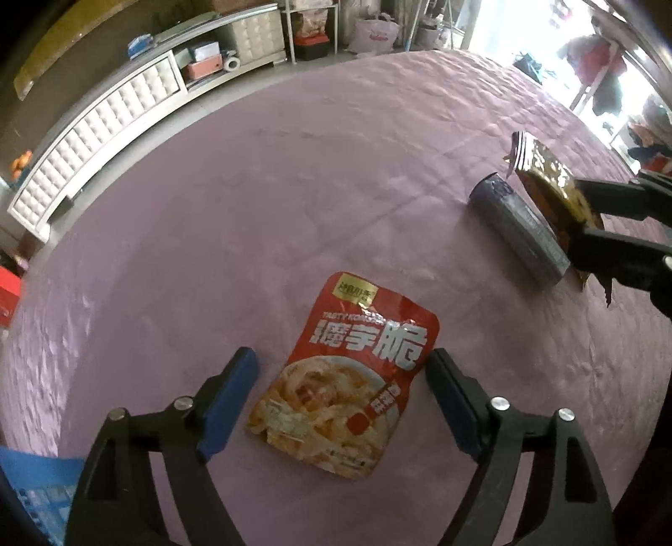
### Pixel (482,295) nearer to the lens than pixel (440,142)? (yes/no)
yes

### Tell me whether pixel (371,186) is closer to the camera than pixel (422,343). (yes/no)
no

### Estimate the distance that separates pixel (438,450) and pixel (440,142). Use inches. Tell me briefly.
Around 8.0 inches.

